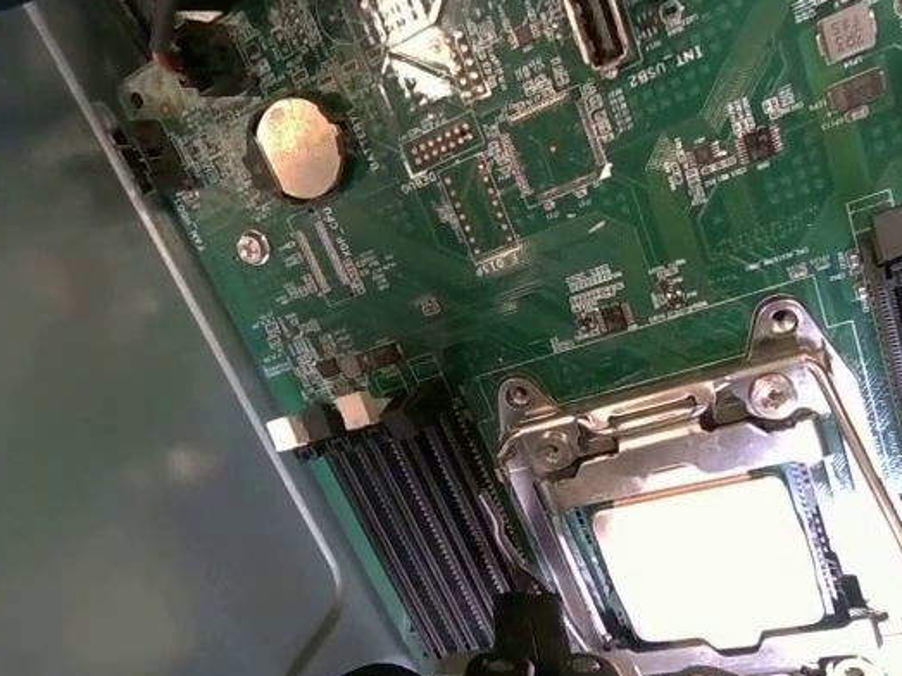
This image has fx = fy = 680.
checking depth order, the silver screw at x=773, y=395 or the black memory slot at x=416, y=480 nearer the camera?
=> silver screw
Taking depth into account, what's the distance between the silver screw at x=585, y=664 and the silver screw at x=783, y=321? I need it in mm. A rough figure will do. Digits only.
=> 75
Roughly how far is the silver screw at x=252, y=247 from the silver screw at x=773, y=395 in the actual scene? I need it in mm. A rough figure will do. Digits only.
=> 118
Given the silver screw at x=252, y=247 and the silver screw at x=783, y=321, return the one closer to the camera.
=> silver screw at x=783, y=321
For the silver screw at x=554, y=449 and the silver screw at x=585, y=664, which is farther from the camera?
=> silver screw at x=554, y=449
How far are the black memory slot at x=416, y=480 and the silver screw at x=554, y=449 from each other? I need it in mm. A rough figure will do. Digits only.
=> 37
